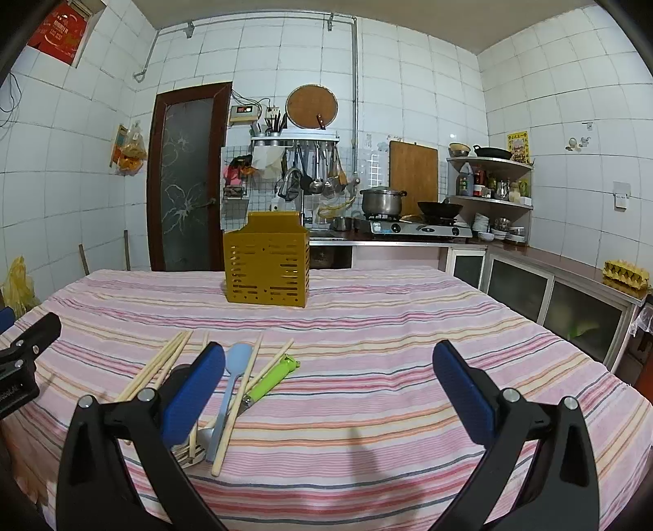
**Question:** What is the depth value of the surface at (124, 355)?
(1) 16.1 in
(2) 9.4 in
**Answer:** (2) 9.4 in

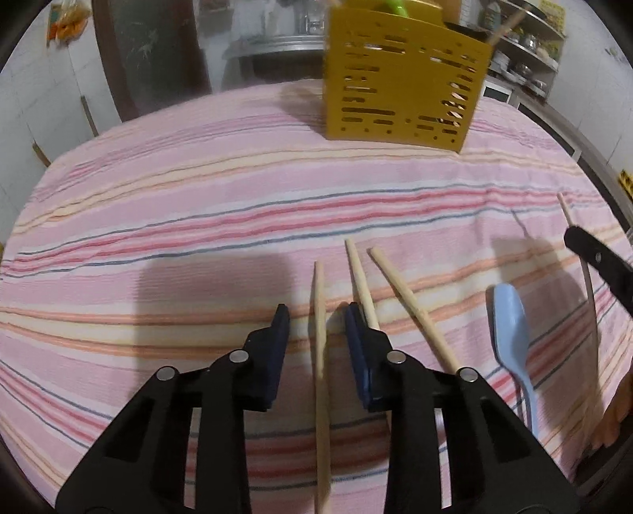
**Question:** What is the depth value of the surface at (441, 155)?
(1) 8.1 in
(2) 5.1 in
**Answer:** (1) 8.1 in

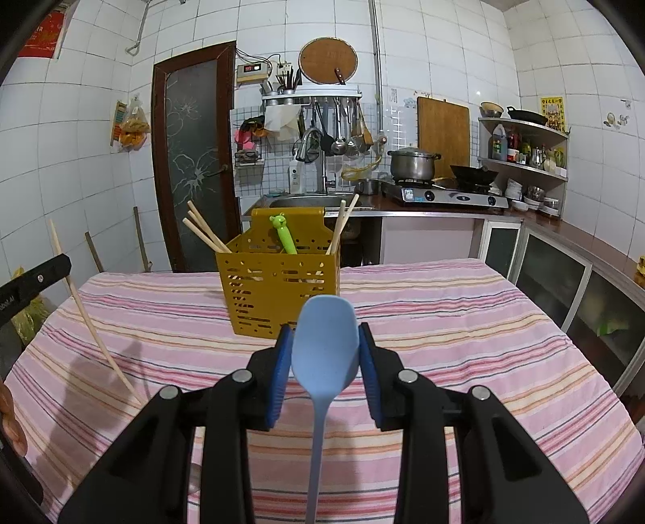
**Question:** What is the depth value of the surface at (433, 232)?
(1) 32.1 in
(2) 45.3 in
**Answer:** (2) 45.3 in

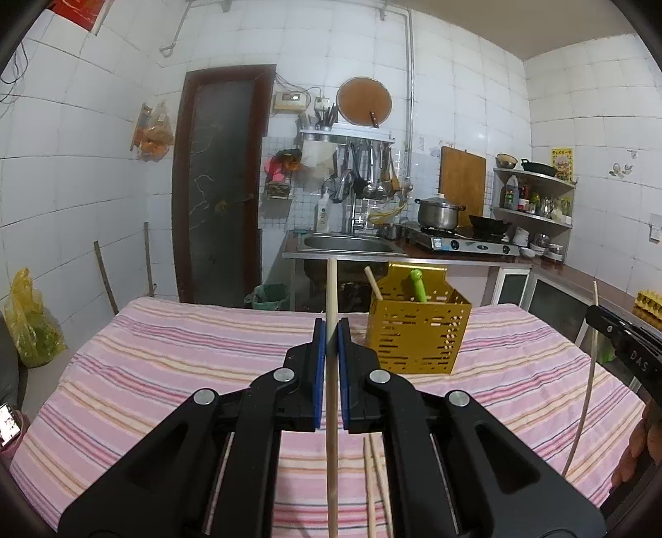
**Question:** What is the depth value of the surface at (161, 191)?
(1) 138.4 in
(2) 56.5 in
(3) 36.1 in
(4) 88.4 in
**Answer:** (2) 56.5 in

